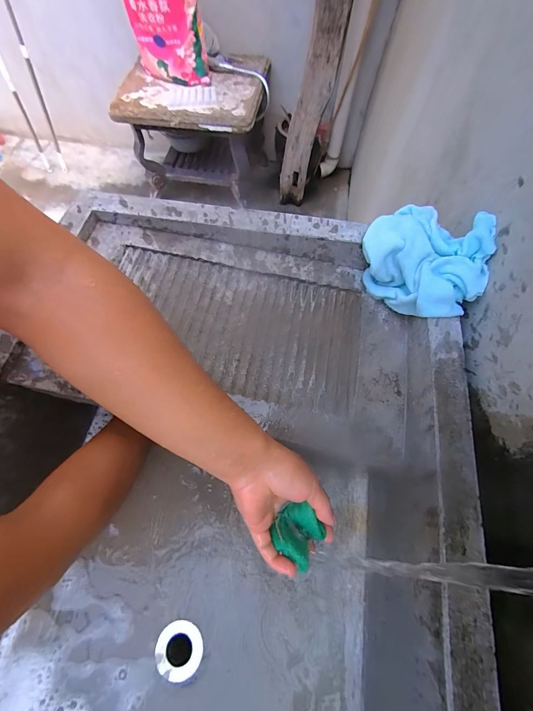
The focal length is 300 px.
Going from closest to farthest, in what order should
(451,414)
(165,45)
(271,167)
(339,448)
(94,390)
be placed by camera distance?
(94,390) → (451,414) → (339,448) → (165,45) → (271,167)

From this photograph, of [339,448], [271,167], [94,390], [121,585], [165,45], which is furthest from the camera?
[271,167]

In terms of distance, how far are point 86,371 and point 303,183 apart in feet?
5.543

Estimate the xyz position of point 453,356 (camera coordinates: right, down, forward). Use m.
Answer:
(0.203, 0.001, 0.331)

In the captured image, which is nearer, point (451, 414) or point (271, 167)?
point (451, 414)

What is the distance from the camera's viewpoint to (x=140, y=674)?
382mm

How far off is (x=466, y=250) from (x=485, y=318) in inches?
3.12

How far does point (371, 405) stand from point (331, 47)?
148.5cm

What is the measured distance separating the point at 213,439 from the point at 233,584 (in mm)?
295

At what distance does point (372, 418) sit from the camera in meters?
0.364

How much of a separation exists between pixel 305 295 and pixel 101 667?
0.548m

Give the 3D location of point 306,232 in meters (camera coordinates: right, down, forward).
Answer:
(0.055, -0.165, 0.411)

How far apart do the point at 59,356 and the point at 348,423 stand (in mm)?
296

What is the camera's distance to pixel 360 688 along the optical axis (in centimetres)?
36.7

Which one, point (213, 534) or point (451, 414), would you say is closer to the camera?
point (451, 414)

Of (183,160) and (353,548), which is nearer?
(353,548)

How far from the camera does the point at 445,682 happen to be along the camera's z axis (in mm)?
229

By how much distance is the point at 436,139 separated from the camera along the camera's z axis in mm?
1428

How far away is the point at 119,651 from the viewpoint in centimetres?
38.9

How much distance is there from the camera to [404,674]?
285 millimetres

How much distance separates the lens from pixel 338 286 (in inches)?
17.08

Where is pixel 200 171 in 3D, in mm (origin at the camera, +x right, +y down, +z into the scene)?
(-339, -939, 1559)

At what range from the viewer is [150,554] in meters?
0.431
